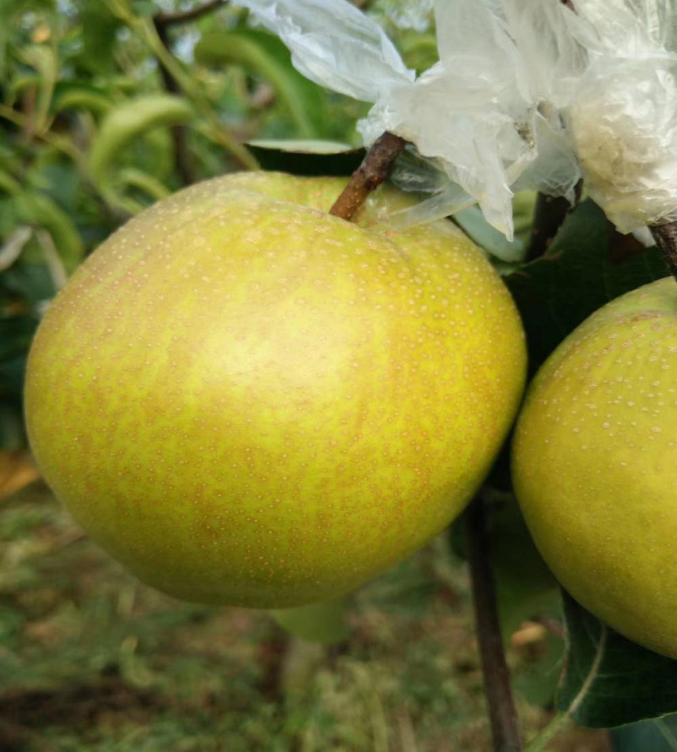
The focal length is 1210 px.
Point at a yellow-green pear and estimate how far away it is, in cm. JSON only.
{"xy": [270, 391], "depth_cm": 21.2}
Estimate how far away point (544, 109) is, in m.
0.235
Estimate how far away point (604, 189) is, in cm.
22.6
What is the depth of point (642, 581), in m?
0.210
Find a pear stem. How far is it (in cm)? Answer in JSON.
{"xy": [368, 175], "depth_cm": 23.4}
